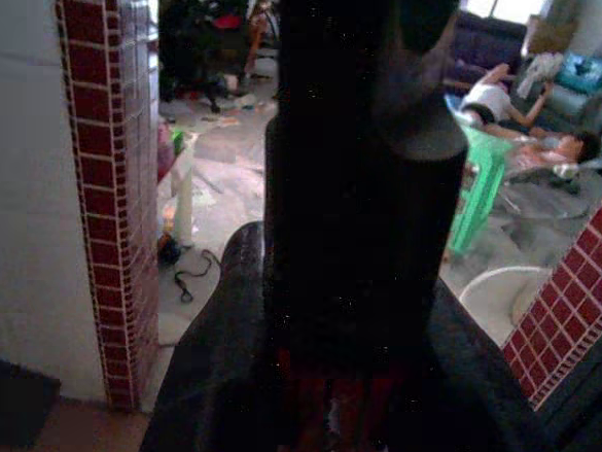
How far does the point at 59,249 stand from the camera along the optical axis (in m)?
0.670

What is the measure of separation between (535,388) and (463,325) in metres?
0.975

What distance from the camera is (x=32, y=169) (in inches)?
23.14

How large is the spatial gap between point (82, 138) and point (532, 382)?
0.952m

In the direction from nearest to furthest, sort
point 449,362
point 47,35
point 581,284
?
point 449,362, point 47,35, point 581,284

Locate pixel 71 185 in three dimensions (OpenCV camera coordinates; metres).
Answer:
(-0.332, -0.058, 0.597)

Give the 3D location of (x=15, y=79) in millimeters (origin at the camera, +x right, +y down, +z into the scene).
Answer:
(-357, -183, 516)

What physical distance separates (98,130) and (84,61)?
0.283 ft

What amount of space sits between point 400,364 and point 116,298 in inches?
28.84

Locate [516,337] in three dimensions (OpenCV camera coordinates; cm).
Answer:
(49.2, 25.5, 95.7)

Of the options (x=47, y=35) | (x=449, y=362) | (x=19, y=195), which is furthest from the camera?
(x=19, y=195)

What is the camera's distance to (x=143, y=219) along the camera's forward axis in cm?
71.6

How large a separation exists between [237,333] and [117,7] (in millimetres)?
532

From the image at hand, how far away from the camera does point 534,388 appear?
2.844 ft

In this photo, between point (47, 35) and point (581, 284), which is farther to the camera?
point (581, 284)

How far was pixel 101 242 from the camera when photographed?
0.643 m

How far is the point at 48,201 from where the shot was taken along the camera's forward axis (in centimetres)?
61.7

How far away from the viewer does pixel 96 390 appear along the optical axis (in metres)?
0.883

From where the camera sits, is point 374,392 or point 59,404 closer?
point 374,392

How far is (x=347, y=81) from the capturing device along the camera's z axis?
0.170 feet

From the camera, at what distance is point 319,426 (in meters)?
0.067

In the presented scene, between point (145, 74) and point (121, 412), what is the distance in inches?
27.73

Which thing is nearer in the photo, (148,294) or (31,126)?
(31,126)
